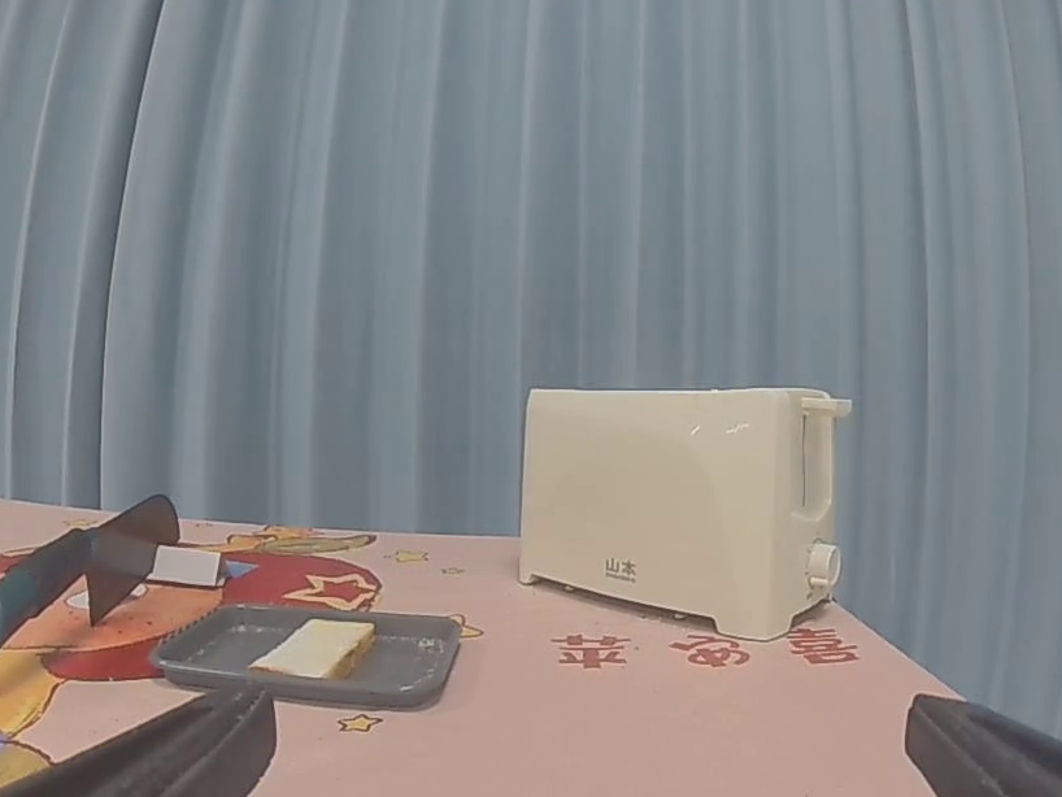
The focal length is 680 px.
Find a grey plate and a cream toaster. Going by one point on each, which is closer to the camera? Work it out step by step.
Grey plate: pixel (409, 658), depth ≈ 35.4 cm
Cream toaster: pixel (660, 499), depth ≈ 45.4 cm
Depths: 35.4 < 45.4
Answer: grey plate
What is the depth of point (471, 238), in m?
1.23
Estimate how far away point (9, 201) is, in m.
1.18
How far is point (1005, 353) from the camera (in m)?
1.27
